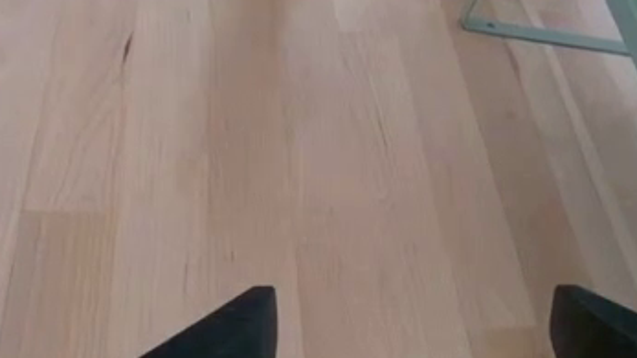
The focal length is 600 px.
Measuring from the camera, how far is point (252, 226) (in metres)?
0.341

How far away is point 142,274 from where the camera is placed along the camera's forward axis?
31.1cm

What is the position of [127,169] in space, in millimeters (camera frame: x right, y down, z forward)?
(-107, -5, 347)

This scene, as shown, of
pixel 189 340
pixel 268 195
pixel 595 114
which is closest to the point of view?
pixel 189 340

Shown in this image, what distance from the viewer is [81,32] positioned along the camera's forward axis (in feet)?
1.311

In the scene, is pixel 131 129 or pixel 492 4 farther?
pixel 492 4

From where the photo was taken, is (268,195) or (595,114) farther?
(595,114)

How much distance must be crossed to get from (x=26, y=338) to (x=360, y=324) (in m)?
0.162

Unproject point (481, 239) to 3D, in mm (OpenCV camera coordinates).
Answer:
(103, 38, 367)

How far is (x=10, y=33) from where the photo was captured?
38.7 centimetres

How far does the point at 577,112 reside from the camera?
45.5cm

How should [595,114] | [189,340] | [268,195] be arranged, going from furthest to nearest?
[595,114] > [268,195] > [189,340]

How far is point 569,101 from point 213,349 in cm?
44.5

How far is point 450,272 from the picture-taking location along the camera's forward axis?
348mm

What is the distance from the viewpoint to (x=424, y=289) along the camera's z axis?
0.338 m

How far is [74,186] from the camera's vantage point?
1.096 feet

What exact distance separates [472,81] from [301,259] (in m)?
0.208

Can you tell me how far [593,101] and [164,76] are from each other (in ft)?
1.075

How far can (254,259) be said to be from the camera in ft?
1.078

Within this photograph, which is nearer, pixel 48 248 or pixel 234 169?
pixel 48 248

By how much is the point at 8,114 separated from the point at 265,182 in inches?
5.84

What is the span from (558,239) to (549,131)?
0.096m

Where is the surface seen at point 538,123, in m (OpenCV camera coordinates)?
(0.165, -0.041, 0.438)
